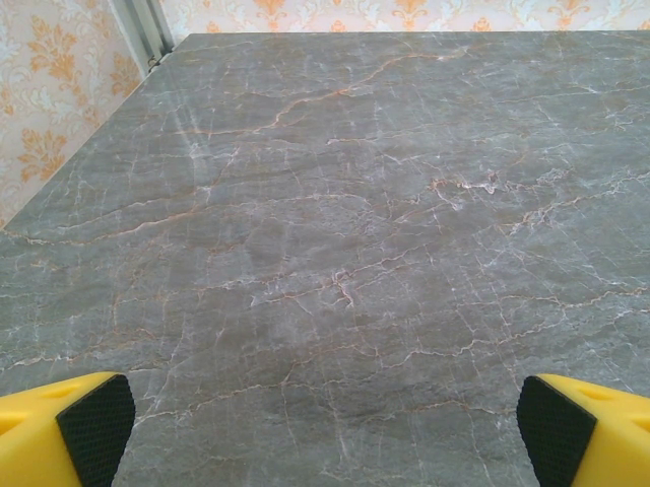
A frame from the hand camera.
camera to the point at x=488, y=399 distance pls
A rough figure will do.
16 cm
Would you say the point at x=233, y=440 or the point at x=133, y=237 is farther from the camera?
the point at x=133, y=237
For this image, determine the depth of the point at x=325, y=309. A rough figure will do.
19 cm
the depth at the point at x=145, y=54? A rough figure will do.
45 cm
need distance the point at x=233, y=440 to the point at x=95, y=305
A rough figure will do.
11 cm
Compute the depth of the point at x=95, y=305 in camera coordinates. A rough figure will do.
21 cm
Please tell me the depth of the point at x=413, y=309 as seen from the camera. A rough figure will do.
19 cm
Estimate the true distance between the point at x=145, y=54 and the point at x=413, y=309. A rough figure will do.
43 cm
